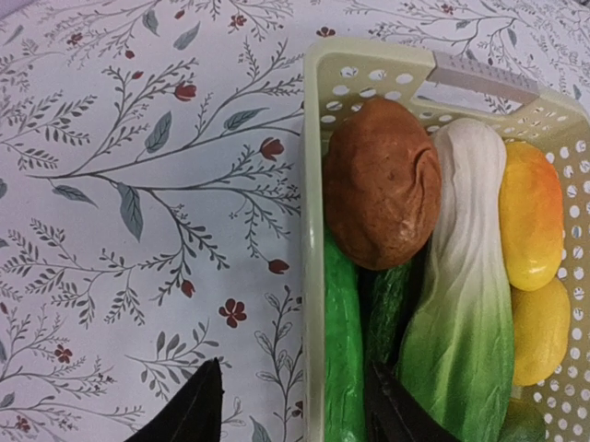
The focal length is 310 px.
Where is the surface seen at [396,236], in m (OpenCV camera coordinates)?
(0.044, 0.008, 0.128)

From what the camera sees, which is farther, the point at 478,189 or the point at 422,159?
the point at 478,189

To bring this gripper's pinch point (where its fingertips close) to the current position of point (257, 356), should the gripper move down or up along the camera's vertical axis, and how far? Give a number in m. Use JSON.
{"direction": "down", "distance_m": 0.034}

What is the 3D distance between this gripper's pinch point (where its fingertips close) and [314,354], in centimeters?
1.4

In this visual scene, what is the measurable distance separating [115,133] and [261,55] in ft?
0.385

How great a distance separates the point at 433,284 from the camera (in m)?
0.149

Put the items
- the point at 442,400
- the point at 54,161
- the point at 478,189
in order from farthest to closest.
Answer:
the point at 54,161, the point at 478,189, the point at 442,400

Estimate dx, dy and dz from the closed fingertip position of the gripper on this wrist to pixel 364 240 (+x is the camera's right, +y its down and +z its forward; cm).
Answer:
(3.1, -4.1, 3.9)

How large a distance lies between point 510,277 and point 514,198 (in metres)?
0.047

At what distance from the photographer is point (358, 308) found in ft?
0.498

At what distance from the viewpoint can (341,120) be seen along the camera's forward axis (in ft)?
0.548

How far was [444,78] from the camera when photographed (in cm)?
13.4

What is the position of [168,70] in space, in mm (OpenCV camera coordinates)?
(-90, -106, 198)

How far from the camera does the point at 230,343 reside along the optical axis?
7.02 inches

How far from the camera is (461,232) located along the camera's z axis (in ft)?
0.494

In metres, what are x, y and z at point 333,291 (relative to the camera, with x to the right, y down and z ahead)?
(0.020, 0.036, 0.148)

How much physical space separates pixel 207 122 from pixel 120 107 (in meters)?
0.068

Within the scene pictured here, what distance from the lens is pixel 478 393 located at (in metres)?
0.117

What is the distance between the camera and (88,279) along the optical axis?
0.566ft

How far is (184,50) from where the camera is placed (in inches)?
7.96

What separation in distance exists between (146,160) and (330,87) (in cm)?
12.5

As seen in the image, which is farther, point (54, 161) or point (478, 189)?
point (54, 161)

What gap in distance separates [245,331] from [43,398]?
0.169m

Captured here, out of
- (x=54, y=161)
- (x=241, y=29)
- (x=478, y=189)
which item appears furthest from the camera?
(x=241, y=29)

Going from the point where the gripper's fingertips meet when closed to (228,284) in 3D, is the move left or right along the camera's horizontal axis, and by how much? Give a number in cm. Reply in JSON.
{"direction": "left", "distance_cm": 3.9}

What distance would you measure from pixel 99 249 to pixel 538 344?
0.287 meters

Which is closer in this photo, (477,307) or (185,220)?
(477,307)
